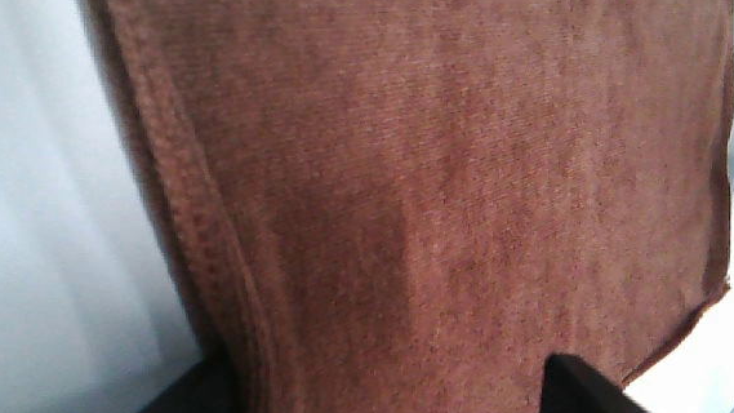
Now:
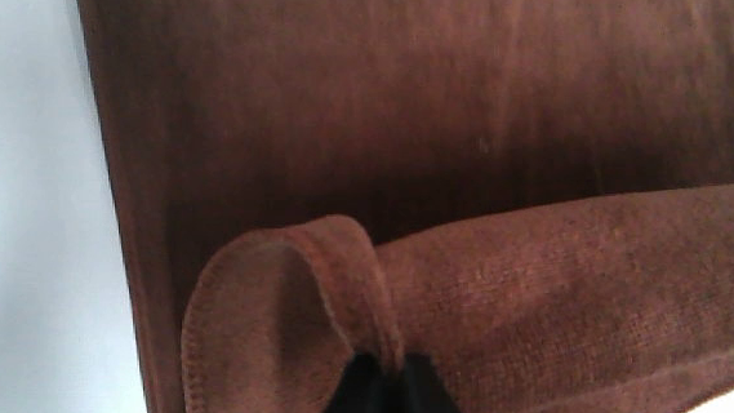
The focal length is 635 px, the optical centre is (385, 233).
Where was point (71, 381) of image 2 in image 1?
out of view
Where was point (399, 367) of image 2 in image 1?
on the gripper
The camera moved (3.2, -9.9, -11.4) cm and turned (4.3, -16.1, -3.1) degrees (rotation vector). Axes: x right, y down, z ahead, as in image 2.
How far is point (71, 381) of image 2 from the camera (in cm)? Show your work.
Match in image 1: out of view, so can't triangulate
Depth: about 18.9 cm
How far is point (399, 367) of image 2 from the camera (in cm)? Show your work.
Match in image 1: it moves with the camera, so can't triangulate
Depth: about 11.1 cm
